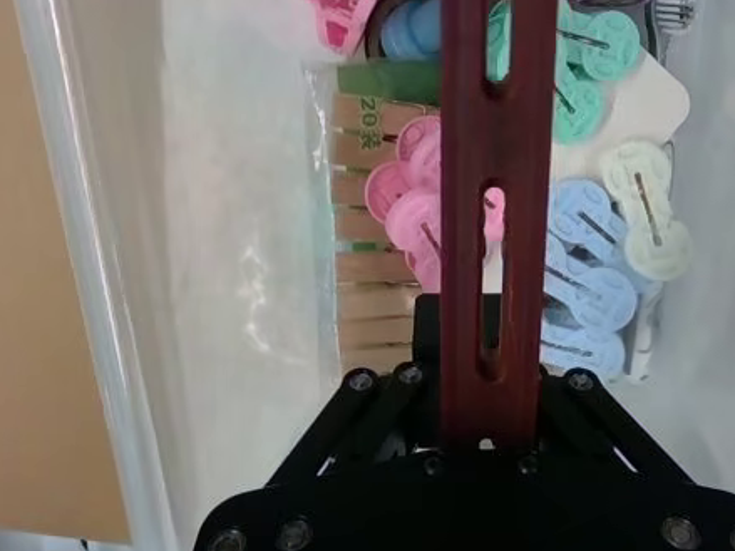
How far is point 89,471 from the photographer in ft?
1.469

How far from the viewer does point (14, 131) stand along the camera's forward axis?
358 mm

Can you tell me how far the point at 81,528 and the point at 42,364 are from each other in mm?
128

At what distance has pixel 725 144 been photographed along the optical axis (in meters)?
0.275

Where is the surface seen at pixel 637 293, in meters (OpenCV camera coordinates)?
(0.110, 0.008, 0.260)

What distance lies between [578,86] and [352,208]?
9.7 cm

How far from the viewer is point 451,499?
11.9cm

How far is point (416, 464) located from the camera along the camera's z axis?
0.414ft

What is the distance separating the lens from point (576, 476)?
0.396ft

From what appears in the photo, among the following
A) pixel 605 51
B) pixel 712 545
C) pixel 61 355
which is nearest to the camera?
pixel 712 545

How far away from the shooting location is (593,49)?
233mm

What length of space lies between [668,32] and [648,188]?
0.210 feet

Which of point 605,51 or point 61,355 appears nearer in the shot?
point 605,51

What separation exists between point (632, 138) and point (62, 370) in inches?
13.93

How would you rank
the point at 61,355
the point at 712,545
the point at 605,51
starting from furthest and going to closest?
the point at 61,355, the point at 605,51, the point at 712,545

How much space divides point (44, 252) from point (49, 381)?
0.287ft

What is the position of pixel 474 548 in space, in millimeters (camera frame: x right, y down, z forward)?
(18, 45, 110)

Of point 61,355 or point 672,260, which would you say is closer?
point 672,260

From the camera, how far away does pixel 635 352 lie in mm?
276

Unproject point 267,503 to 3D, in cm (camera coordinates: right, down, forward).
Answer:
(-1.8, 4.1, 12.2)

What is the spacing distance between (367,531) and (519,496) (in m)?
0.028

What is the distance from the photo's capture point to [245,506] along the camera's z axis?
0.121 meters
